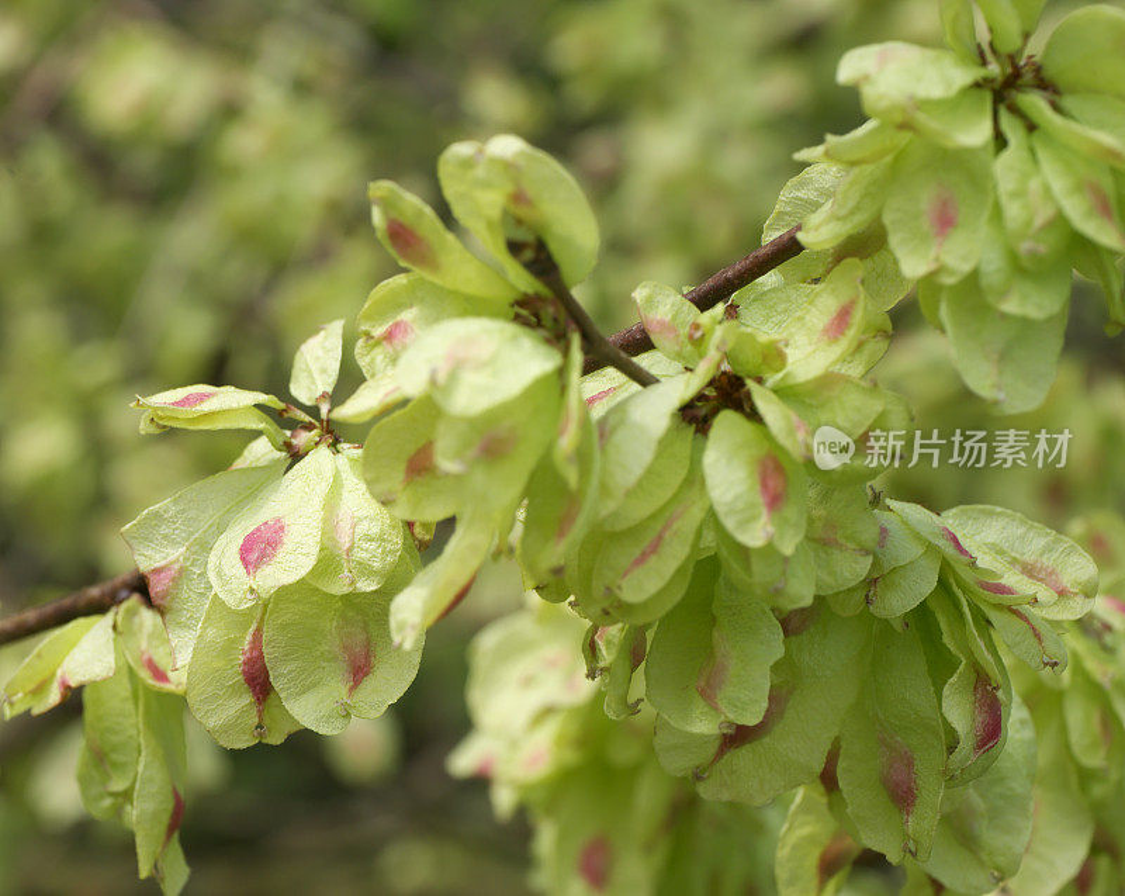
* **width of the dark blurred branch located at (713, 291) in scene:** 0.2cm
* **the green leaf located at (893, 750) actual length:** 1.9cm
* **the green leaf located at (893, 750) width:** 0.9cm
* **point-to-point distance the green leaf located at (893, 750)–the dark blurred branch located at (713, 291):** 4.2cm
